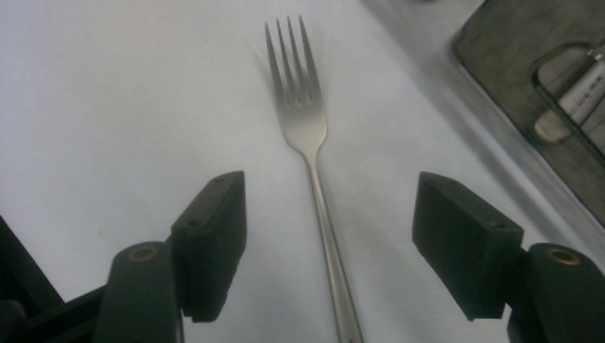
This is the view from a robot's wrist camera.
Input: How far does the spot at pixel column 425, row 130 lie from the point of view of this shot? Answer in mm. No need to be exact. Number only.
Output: 162
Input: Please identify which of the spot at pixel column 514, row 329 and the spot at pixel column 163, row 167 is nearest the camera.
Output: spot at pixel column 514, row 329
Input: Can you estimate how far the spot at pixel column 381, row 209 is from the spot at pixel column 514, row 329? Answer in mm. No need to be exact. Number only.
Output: 99
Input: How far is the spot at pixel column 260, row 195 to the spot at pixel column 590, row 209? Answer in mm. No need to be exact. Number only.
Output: 166
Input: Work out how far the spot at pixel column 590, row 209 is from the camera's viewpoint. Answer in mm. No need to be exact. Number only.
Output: 153
